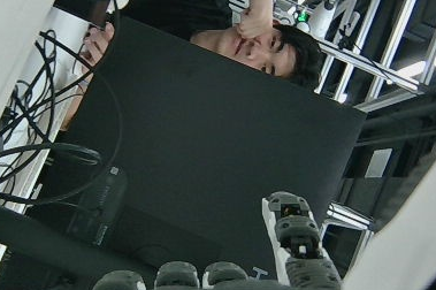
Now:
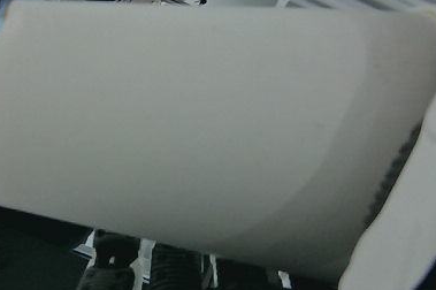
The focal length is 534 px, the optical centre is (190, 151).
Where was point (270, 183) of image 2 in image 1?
out of view
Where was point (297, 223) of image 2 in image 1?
out of view
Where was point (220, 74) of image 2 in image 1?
out of view
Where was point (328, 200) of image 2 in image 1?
out of view
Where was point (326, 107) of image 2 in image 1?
out of view
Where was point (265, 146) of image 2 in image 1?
out of view
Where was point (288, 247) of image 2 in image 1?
out of view
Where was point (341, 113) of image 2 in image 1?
out of view
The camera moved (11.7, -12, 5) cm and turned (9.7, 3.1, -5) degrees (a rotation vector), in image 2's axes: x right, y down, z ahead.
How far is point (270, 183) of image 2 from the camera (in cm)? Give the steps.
In image 1: out of view, so can't triangulate
Depth by eye ≈ 10.5 cm
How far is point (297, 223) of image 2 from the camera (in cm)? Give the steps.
In image 1: out of view, so can't triangulate
Depth by eye ≈ 10.8 cm
